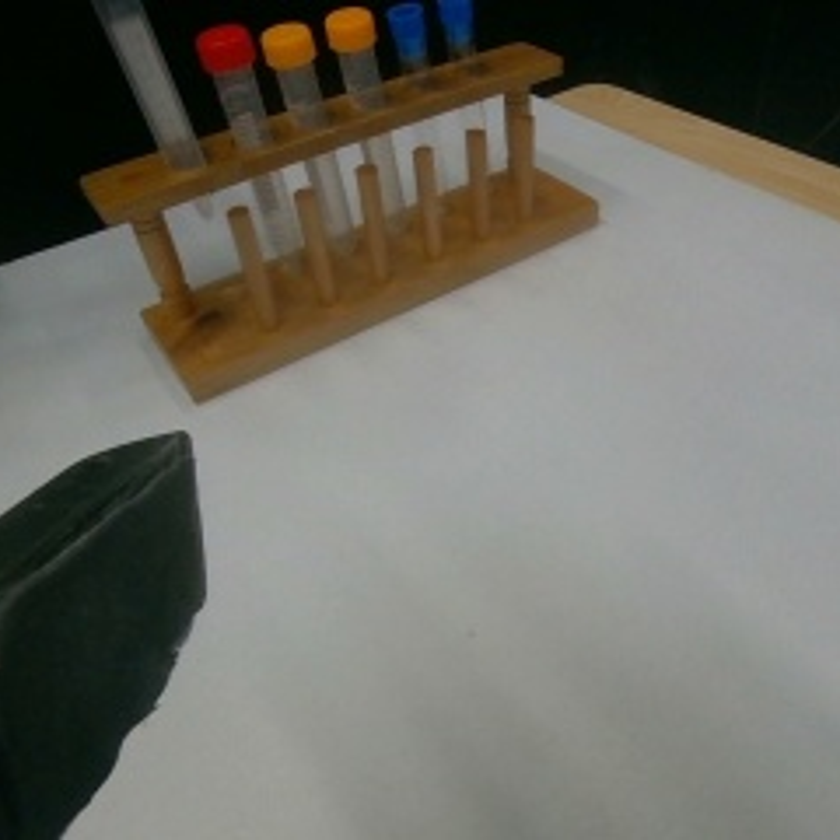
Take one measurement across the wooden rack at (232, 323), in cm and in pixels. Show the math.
Actual size ≈ 20.7 cm
Opposite edges: (159, 282), (529, 116)
Size in the image = √((529 − 159)² + (282 − 116)²) = 406 px
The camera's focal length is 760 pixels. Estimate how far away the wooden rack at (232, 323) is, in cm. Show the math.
Distance from the camera = focal length × actual size / size in the image = 760 × 20.7 / 406 = 38.7 cm
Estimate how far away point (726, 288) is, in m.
0.38
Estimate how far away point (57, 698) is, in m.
0.06
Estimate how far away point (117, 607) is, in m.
0.07
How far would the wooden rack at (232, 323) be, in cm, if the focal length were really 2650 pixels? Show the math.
Distance from the camera = focal length × actual size / size in the image = 2650 × 20.7 / 406 = 135.1 cm
